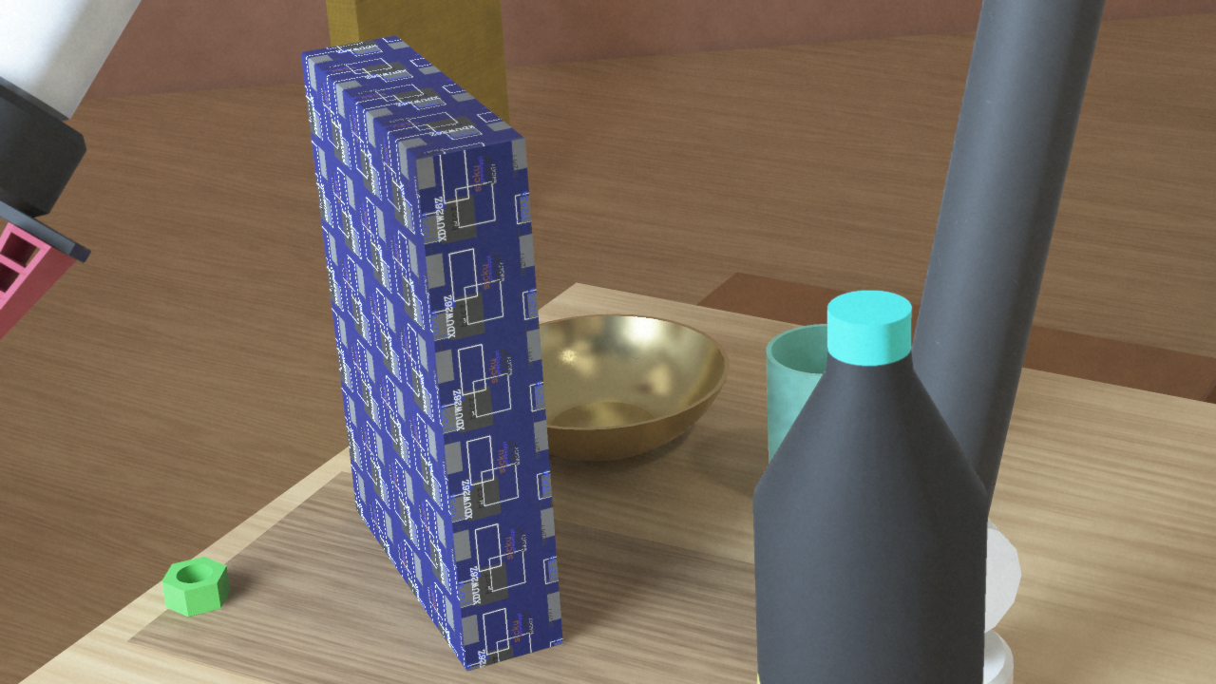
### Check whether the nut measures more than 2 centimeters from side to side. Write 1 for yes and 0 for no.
1

